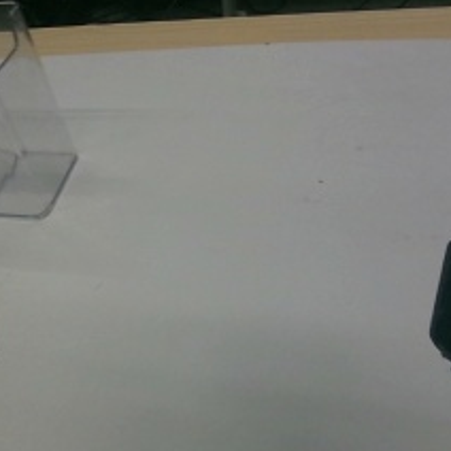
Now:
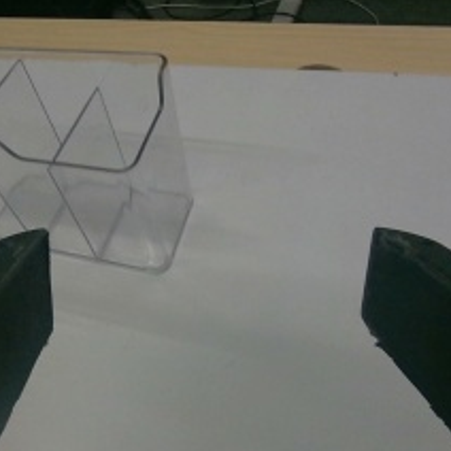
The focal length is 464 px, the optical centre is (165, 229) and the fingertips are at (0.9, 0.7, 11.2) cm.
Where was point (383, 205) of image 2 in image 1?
[246, 145]
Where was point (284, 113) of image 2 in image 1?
[167, 81]
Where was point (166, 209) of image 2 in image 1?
[50, 165]
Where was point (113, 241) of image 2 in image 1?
out of view
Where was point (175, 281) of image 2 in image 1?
[56, 225]
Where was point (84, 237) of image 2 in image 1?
out of view
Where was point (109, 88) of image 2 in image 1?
out of view
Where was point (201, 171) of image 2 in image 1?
[88, 134]
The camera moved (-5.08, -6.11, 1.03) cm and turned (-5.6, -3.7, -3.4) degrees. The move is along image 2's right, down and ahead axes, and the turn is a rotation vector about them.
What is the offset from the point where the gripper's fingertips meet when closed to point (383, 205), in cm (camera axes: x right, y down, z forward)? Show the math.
Match in image 1: (246, 145)
Lens distortion: small
Without the rotation = (246, 145) rotated by (5.6, 3.7, 3.4) degrees = (286, 102)
Shift in y = 102 − 205 = -103 px
Pixels from centre = 102 − 229 = -127 px
Depth = (focal length × move down − pixels from centre × move ahead) / shift = (464 × (-6.11) − (-127) × 1.03) / (-103) = (-2835.04 − (-130.81)) / (-103) = -2704.23 / (-103) = 26.3 cm
Right of the camera = (x − centre x) × depth / focal length = (383 − 165) × 26.3 / 464 = 12.4 cm
Down from the camera = (y − centre y) × depth / focal length = (205 − 229) × 26.3 / 464 = -1.4 cm
Offset = (right, down, depth) − fingertips = (12.4, -1.4, 26.3) − (0.9, 0.7, 11.2) = (11.5, -2.1, 15.1) cm
Between the fingers? no
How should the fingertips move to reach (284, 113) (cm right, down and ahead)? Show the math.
Match in image 1: (167, 81)
Lens distortion: small
Without the rotation = (167, 81) rotated by (5.6, 3.7, 3.4) degrees = (208, 30)
Shift in y = 30 − 113 = -83 px
Pixels from centre = 30 − 229 = -199 px
Depth = (focal length × move down − pixels from centre × move ahead) / shift = (464 × (-6.11) − (-199) × 1.03) / (-83) = (-2835.04 − (-204.97)) / (-83) = -2630.07 / (-83) = 31.7 cm
Right of the camera = (x − centre x) × depth / focal length = (284 − 165) × 31.7 / 464 = 8.1 cm
Down from the camera = (y − centre y) × depth / focal length = (113 − 229) × 31.7 / 464 = -7.9 cm
Offset = (right, down, depth) − fingertips = (8.1, -7.9, 31.7) − (0.9, 0.7, 11.2) = (7.2, -8.6, 20.5) cm
Between the fingers? no
